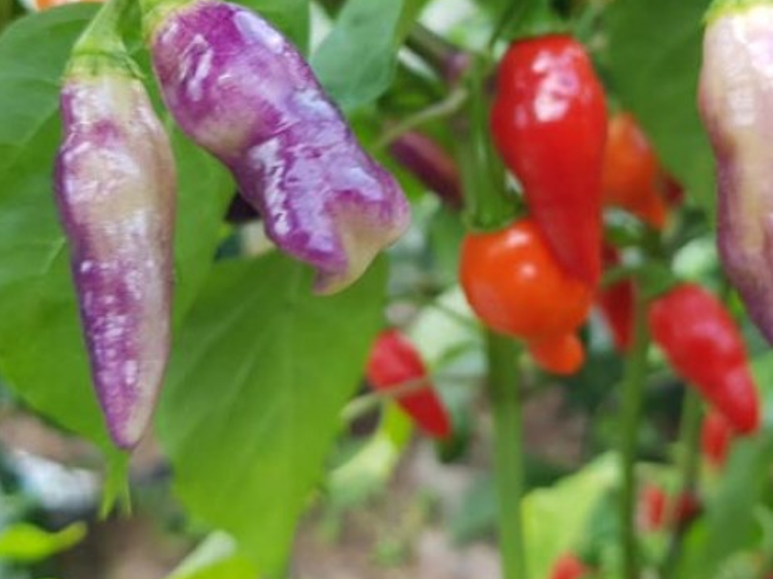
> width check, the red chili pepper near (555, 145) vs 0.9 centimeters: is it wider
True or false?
True.
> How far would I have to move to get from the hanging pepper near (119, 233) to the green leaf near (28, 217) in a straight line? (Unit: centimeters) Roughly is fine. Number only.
7
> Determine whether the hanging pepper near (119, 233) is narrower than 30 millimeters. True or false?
True.
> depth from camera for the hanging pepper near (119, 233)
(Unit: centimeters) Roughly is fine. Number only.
35
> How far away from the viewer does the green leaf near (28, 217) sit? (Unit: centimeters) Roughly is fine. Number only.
42
